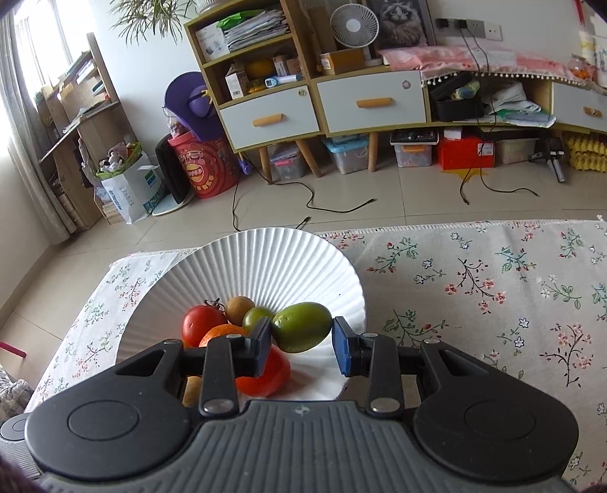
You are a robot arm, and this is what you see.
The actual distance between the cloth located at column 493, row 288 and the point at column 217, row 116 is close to 1186 millimetres.
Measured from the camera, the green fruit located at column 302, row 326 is 131 millimetres away.
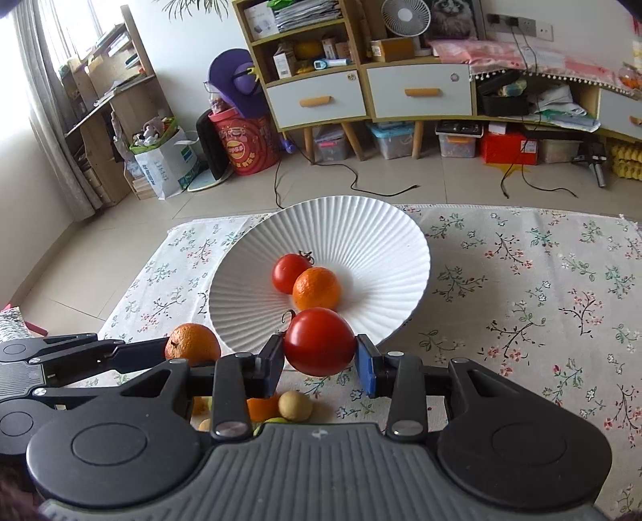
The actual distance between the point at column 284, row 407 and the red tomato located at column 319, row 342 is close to 105 millimetres.
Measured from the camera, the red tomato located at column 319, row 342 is 128 millimetres away.
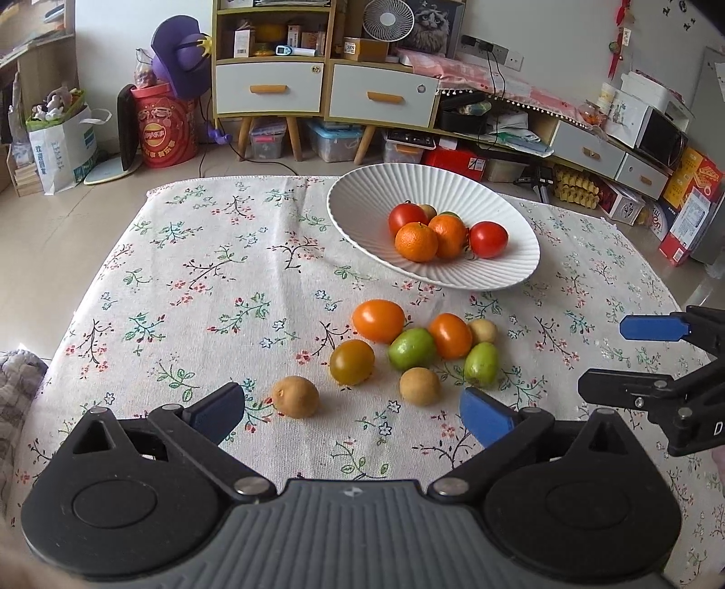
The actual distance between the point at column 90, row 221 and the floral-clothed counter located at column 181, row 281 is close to 955 millimetres.
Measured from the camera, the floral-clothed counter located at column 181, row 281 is 265 millimetres away.
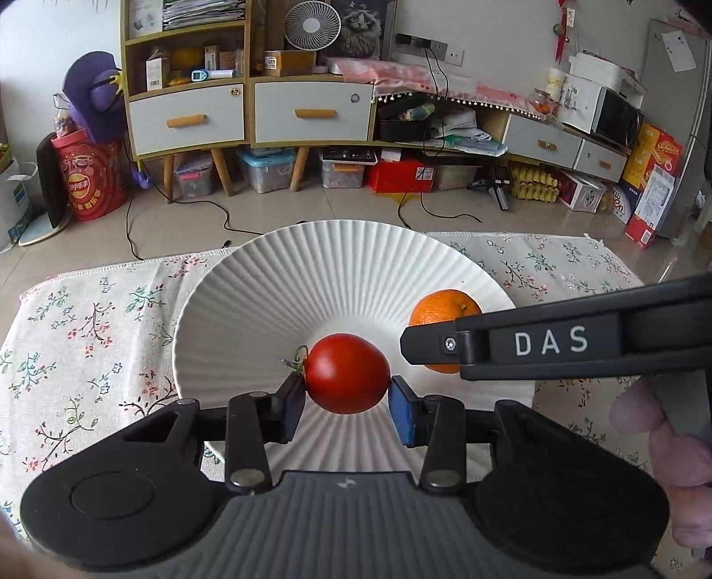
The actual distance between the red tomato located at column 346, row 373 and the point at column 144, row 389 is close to 136 millimetres.
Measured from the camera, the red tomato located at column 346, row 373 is 135 millimetres away.
